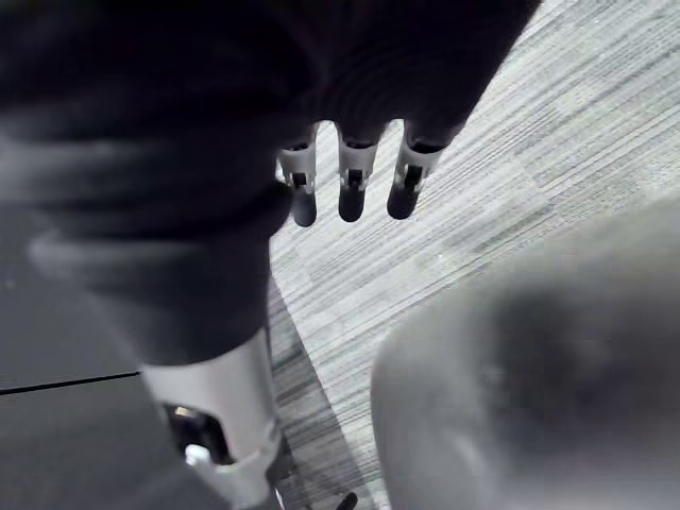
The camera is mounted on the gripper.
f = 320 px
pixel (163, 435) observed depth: 14 in
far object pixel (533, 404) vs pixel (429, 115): Pixel (533, 404)
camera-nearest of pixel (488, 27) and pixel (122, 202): Pixel (122, 202)
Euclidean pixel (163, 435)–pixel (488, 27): 18 in
